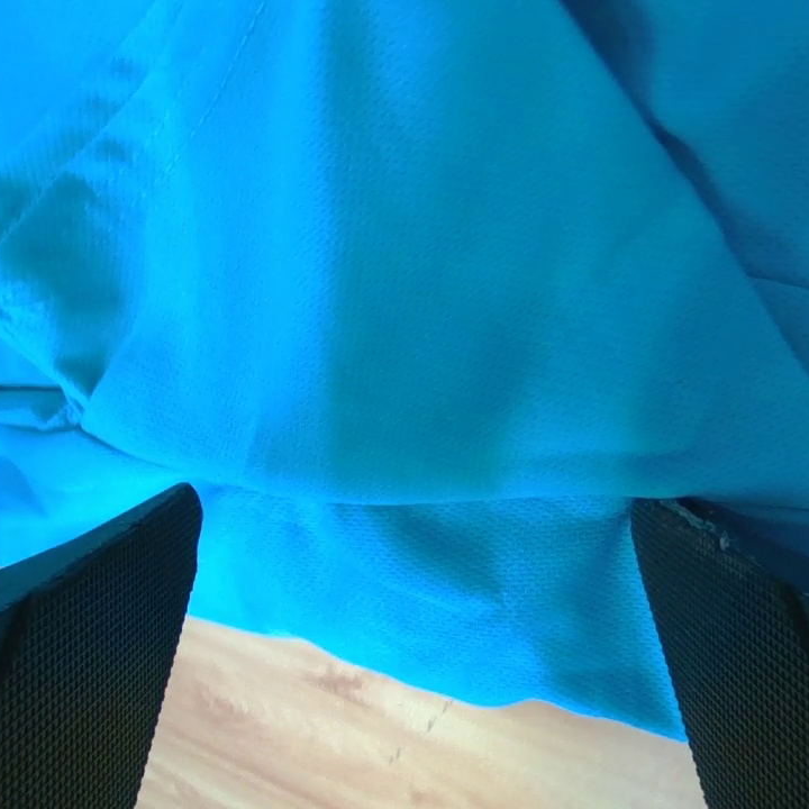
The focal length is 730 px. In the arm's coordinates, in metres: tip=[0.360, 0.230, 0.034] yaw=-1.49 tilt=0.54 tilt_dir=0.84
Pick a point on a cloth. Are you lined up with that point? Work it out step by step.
Cloth: at (506, 333)
Where the gripper would land: (421, 485)
Error right in the picture ≈ 0.015 m
Error up in the picture ≈ 0.034 m
Picture right, in the arm's axes = (cos(yaw), sin(yaw)) = (cos(-1.49), sin(-1.49)) = (0.081, -0.997)
Picture up, in the arm's axes = (-sin(yaw), cos(yaw)) = (0.997, 0.081)
Move = error right × picture right + error up × picture up = 0.015 × (0.081, -0.997) + 0.034 × (0.997, 0.081) = (0.035, -0.012) m
Goal = tip + move = (0.360, 0.230) + (0.035, -0.012) = (0.395, 0.218) m
Distance to move = √(0.035² + (-0.012)²) = 0.037 m
Lined up (within 0.02 m)? 0.037 ≥ 0.02, so no
